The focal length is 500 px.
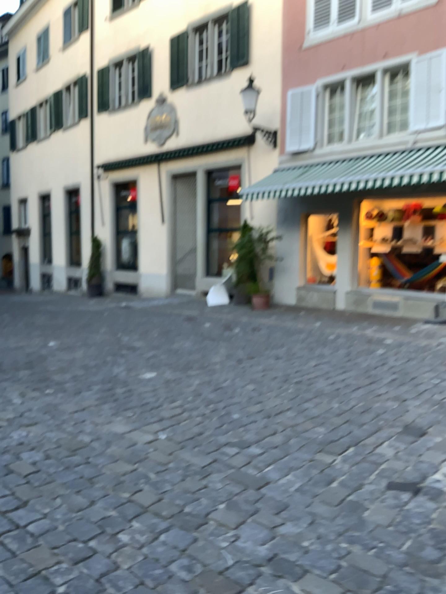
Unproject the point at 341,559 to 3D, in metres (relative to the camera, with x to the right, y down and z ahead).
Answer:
(0.50, 1.12, 2.09)

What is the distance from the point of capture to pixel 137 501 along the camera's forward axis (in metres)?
2.49

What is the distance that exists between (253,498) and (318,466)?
1.90 feet

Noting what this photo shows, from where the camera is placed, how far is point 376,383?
4.78 meters

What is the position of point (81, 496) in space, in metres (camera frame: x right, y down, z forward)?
(-0.71, 1.04, 2.51)

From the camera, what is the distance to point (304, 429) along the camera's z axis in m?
3.55

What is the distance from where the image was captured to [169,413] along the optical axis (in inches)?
151

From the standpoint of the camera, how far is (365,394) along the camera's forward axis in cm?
440

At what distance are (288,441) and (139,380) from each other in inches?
72.1

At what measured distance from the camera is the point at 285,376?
497 cm

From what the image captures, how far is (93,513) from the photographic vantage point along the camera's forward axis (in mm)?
2363

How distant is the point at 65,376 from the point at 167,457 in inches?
81.6

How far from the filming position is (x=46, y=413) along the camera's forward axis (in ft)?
12.2

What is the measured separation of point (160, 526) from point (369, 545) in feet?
3.05

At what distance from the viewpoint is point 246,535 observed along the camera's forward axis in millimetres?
2221

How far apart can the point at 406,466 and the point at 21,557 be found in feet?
6.99

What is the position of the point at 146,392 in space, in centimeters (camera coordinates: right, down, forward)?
(-66, 88, 434)
